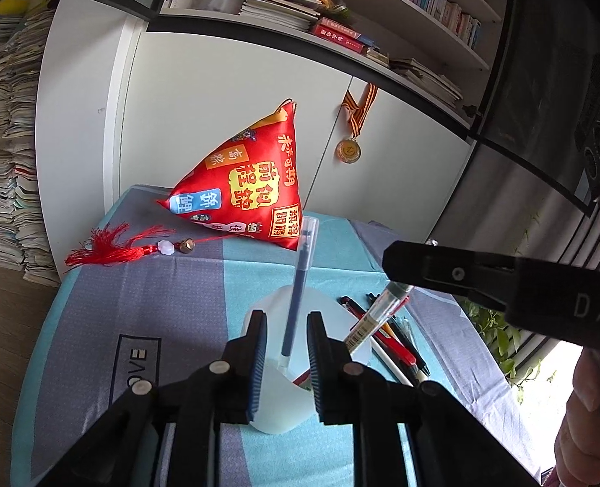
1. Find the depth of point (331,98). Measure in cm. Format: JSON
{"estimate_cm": 55.6}
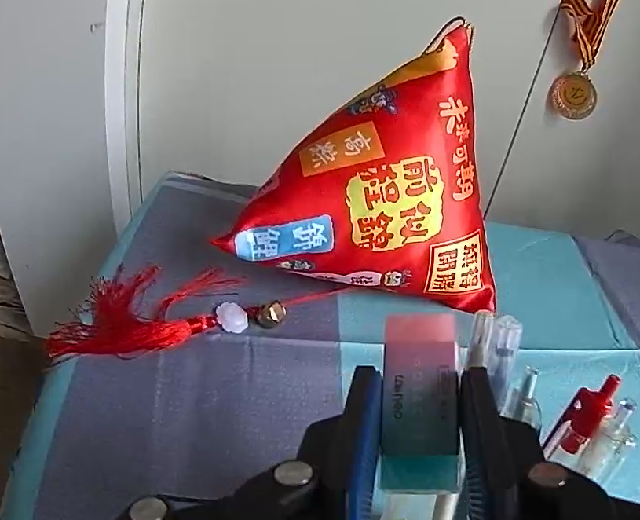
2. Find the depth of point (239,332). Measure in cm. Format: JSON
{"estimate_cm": 30.8}
